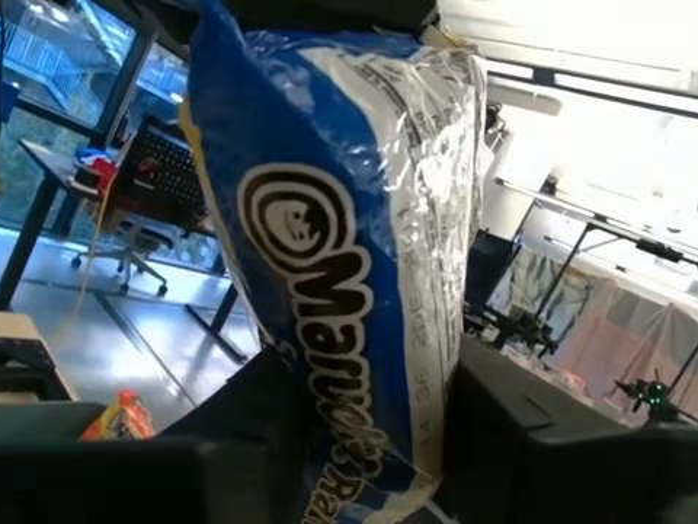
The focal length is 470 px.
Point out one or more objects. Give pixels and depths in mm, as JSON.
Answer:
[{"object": "blue packet", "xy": [345, 277], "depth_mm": 65}]

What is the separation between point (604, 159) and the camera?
15.180 feet

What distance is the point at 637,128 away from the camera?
4.150 m

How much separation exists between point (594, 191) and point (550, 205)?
418 mm

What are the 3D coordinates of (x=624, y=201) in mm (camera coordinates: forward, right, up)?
(4652, 2645, 581)

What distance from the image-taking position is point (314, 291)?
6.7 cm

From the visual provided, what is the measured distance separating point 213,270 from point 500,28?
3235mm

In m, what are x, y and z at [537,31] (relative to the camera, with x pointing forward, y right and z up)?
(3.647, 1.430, 1.758)

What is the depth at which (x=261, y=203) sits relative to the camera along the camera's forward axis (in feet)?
0.203

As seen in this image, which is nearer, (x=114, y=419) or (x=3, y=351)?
(x=114, y=419)

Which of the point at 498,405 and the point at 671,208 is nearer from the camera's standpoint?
the point at 498,405

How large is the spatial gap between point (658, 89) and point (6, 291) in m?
4.194

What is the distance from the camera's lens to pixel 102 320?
261.2 cm

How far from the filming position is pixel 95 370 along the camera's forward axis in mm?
2143

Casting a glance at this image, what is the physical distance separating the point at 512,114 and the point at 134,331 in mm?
4255

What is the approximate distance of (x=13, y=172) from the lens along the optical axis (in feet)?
9.680

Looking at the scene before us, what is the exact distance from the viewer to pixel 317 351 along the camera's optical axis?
0.072m

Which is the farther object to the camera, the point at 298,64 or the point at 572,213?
the point at 572,213
